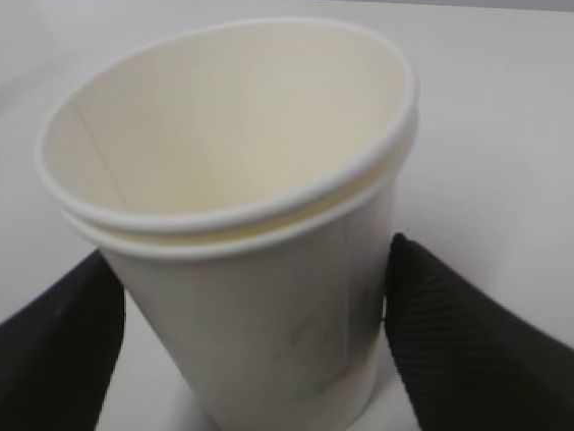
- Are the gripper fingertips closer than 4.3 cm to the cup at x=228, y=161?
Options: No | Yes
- Yes
